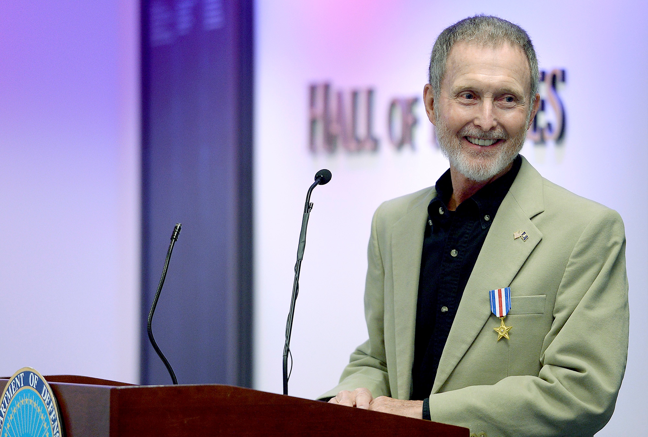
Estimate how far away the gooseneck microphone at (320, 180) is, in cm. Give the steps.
Edge pixels: (327, 169), (283, 394)
Real size parallel to the image plane: about 38.2 cm
Size in pixels = sqrt((327 - 283)^2 + (394 - 169)^2) = 229 px
Focal length: about 3200 px
Distance = focal length * real size / size in pixels = 3200 * 38.2 / 229 = 533.8 cm
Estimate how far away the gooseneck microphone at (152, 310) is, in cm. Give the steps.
Edge pixels: (178, 223), (173, 384)
Real size parallel to the image plane: about 26.7 cm
Size in pixels = sqrt((178 - 173)^2 + (384 - 223)^2) = 161 px
Distance = focal length * real size / size in pixels = 3200 * 26.7 / 161 = 530.7 cm
